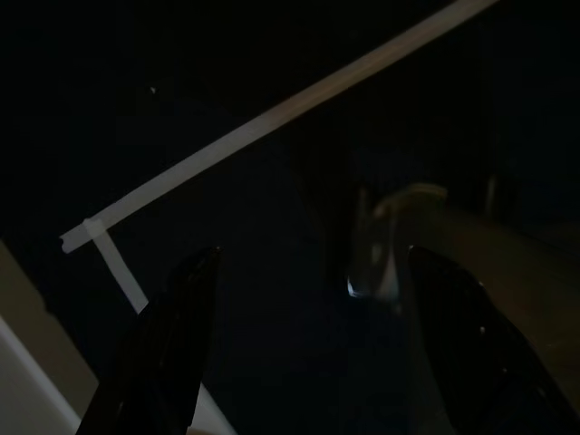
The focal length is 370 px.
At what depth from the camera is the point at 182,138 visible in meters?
0.584

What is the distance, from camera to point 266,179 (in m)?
0.600

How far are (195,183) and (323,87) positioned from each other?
25.4 cm

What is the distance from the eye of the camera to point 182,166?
594 millimetres

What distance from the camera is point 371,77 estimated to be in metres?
0.561

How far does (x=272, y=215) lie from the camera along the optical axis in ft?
2.018

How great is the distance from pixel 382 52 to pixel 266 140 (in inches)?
8.60

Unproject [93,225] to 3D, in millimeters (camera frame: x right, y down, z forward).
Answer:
(-337, 15, 618)

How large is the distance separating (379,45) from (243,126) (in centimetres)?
23.7

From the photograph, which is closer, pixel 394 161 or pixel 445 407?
pixel 445 407

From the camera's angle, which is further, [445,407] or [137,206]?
[137,206]

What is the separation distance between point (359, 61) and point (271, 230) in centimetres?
29.9

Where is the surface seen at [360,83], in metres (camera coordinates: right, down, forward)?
(0.100, -0.202, 0.563)

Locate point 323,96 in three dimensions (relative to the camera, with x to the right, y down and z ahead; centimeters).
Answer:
(4.4, -18.4, 56.7)

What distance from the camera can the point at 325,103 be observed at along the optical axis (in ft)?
1.869

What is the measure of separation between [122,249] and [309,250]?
0.319m

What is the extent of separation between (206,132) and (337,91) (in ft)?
0.702

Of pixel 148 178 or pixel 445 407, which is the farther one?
pixel 148 178

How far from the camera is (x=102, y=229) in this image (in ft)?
2.038

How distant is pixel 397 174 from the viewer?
0.585 meters

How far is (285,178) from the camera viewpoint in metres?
0.599
